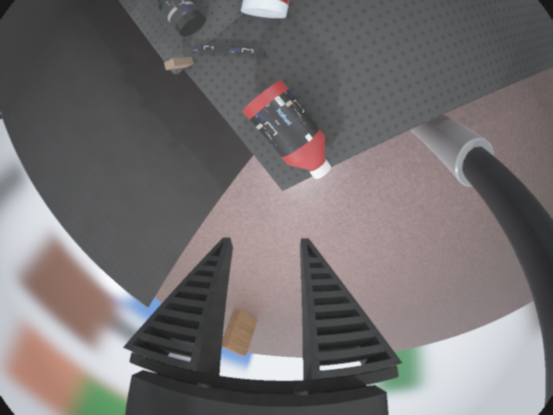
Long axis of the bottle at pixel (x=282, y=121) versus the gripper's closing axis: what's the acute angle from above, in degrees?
51
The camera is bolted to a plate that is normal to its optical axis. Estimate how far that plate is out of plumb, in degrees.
50
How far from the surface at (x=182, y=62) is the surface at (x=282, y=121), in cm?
18.3
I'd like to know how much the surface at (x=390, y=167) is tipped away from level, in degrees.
0
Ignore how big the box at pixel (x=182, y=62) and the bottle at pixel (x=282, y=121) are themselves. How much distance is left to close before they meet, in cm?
12.5
